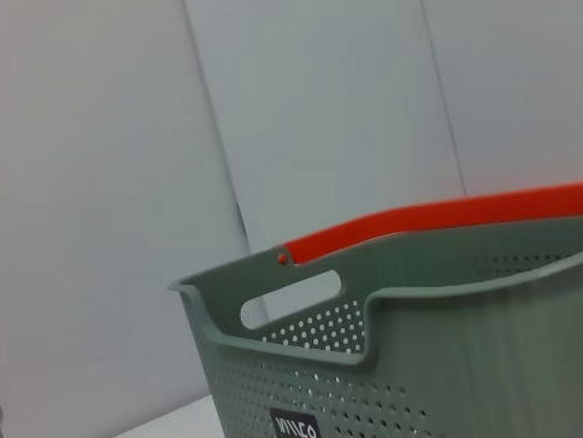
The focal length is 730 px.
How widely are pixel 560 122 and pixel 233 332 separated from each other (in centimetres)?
31.4

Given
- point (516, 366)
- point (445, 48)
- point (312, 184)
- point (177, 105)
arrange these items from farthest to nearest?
point (177, 105)
point (312, 184)
point (445, 48)
point (516, 366)

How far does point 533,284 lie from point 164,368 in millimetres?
710

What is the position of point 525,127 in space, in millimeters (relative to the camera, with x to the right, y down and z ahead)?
(186, -73, 585)

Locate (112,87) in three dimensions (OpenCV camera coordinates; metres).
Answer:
(-0.225, -0.165, 0.925)

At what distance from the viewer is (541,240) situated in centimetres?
57.7

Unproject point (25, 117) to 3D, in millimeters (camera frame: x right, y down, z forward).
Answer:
(-318, -121, 881)

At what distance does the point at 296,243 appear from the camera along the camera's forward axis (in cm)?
67.6

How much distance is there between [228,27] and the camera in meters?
0.898

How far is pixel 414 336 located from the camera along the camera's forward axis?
339mm

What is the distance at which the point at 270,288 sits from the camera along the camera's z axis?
2.144 ft

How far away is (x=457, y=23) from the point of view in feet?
2.028

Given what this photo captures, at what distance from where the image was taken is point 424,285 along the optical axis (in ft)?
2.259

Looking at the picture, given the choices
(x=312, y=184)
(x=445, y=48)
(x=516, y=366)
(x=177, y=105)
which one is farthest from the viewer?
(x=177, y=105)

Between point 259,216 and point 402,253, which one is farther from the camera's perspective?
point 259,216

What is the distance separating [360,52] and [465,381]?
46.5 cm

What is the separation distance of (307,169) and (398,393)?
50.1 centimetres

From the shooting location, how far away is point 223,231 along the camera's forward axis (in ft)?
3.238

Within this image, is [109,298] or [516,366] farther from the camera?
[109,298]

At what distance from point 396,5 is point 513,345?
43.8 centimetres

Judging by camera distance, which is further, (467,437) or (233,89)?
(233,89)

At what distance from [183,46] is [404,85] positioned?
385 mm

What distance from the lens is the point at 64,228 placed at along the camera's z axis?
897mm
